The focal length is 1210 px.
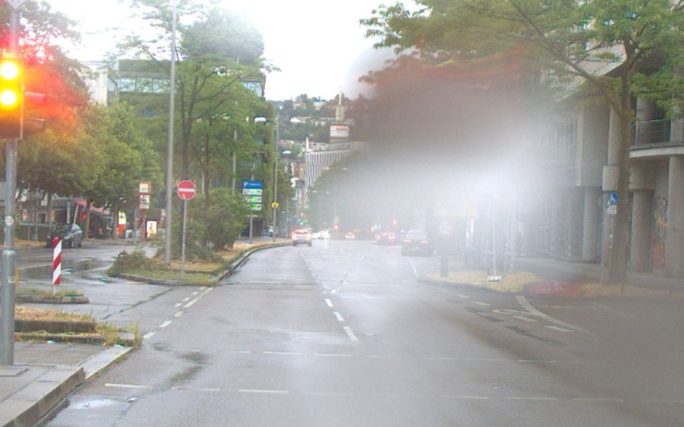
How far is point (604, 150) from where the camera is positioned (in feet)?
219

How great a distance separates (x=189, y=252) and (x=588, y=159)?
27.4 m

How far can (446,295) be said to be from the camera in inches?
1344

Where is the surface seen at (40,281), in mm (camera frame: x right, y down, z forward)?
(-6882, 1472, 27336)

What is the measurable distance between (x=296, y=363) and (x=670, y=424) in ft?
18.8

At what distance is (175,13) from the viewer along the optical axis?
44.3 m

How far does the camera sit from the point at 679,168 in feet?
153

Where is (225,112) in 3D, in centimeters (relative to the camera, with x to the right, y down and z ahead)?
(-508, -418, 5243)

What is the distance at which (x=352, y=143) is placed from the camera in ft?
138

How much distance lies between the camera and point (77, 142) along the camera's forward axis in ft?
261

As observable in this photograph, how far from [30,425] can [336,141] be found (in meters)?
32.7

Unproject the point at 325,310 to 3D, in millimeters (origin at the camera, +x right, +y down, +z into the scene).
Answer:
(-360, 2032, 26501)

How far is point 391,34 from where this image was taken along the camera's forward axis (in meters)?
46.3

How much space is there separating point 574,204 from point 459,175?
33707 mm

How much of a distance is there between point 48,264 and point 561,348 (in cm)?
1329

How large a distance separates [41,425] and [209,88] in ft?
137

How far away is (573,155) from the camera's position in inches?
2689

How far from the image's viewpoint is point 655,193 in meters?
53.0
